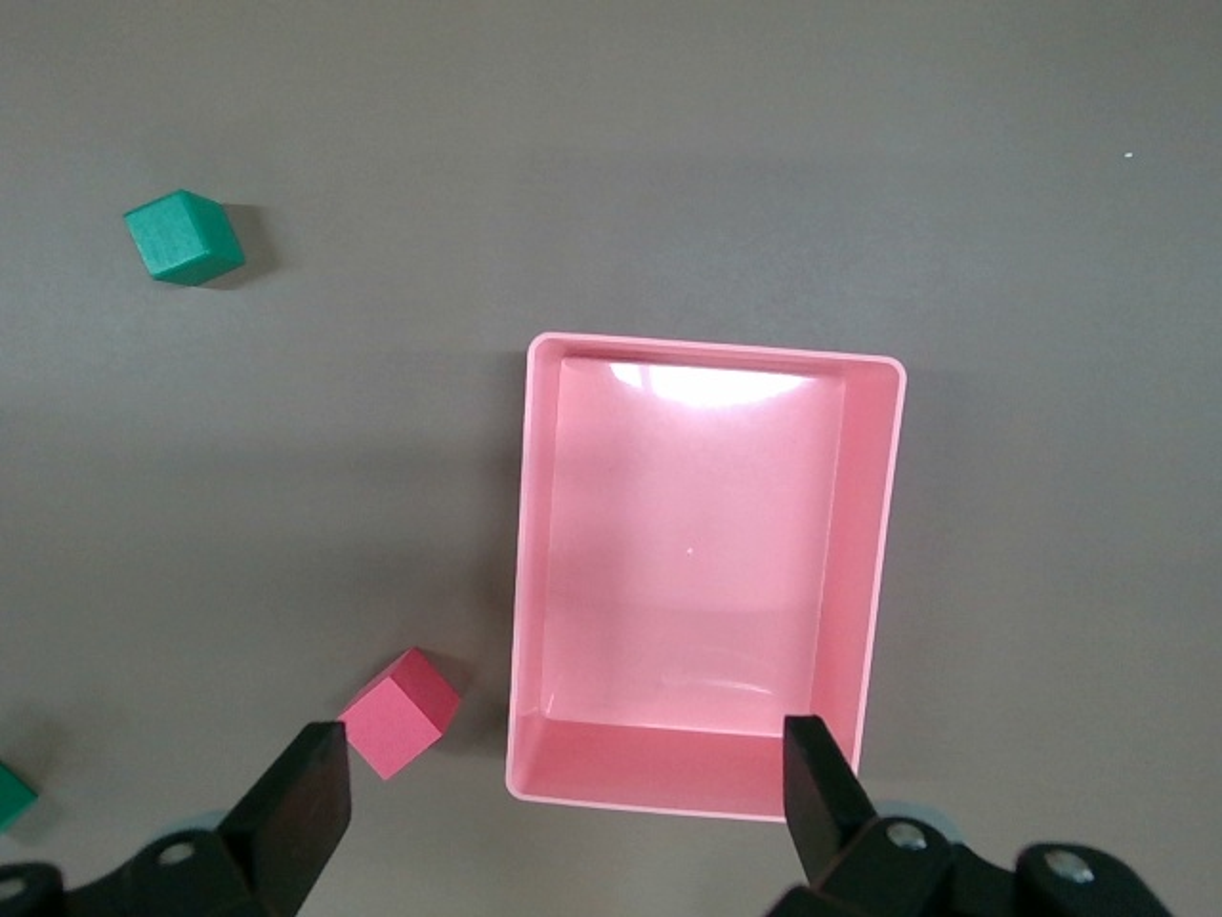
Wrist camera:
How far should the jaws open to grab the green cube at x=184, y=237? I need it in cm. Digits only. 6.6
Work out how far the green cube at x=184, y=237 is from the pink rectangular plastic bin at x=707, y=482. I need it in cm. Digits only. 41.8
